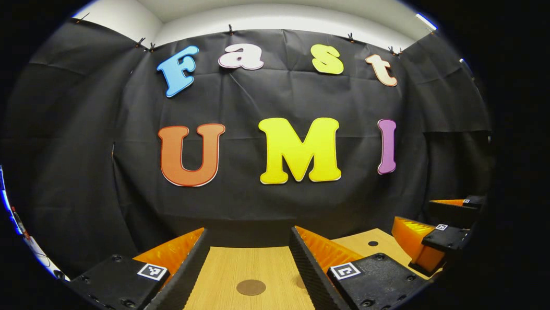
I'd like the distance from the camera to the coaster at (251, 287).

12.7 inches.

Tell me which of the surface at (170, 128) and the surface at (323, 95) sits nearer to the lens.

The surface at (170, 128).

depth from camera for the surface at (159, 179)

19.2 inches.

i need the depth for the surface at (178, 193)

19.6 inches.

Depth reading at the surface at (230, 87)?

21.9 inches.

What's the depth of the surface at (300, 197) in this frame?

22.2 inches.

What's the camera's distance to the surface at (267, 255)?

19.6 inches.

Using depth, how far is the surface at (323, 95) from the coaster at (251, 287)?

30.1 inches.

